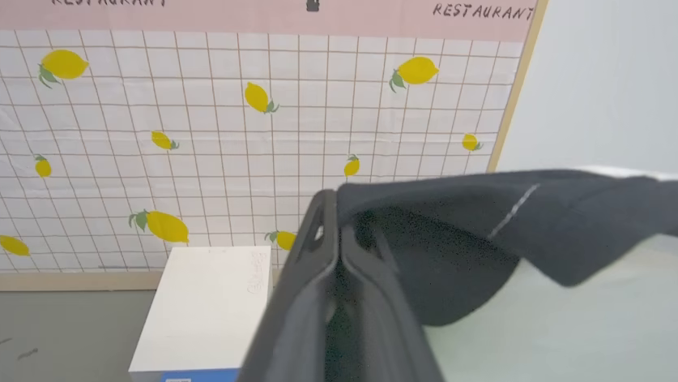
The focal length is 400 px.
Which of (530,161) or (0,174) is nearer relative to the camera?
(0,174)

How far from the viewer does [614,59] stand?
2.524 feet

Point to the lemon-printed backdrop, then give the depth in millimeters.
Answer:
(130, 139), 695 millimeters

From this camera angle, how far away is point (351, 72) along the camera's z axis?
26.70 inches

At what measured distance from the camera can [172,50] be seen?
2.025ft

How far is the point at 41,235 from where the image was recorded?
796 mm

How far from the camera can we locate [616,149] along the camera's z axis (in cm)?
88.8

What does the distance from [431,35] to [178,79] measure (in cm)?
43.2

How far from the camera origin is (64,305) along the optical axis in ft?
2.888

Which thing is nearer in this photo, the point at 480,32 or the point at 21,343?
the point at 480,32

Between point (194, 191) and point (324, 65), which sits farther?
point (194, 191)

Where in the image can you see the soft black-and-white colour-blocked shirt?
(617,317)

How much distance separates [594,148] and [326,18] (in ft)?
2.198

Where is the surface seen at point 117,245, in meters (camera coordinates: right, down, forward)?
(-0.475, 0.116, 0.835)

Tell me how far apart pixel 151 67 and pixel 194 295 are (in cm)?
43.5

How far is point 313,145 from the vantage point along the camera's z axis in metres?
0.751

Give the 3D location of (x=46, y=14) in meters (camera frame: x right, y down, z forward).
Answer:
(-0.442, -0.268, 0.559)

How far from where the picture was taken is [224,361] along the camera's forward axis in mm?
676

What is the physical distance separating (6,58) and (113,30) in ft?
0.601
